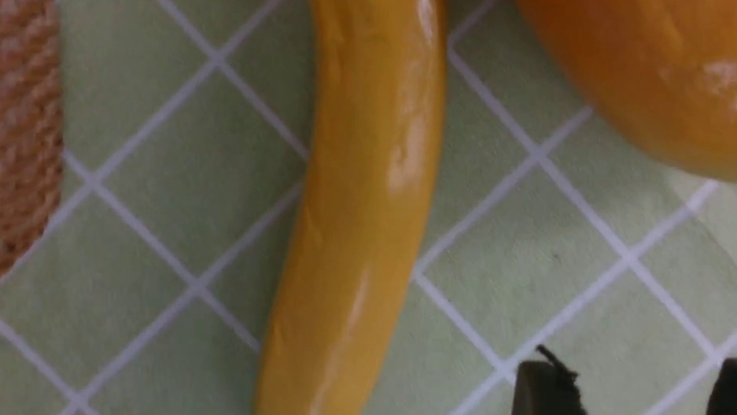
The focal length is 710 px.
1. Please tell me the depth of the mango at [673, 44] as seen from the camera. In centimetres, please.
15.2 centimeters.
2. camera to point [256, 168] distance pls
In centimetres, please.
The camera is 20.0 centimeters from point [256, 168].
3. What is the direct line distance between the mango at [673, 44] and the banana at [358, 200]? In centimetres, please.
That's roughly 7.7 centimeters.
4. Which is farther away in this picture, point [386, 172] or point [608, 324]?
Point [608, 324] is further away.
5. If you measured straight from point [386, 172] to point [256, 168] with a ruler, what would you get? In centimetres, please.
Best guess: 4.6 centimeters.
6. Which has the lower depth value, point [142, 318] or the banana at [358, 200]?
The banana at [358, 200] is closer.
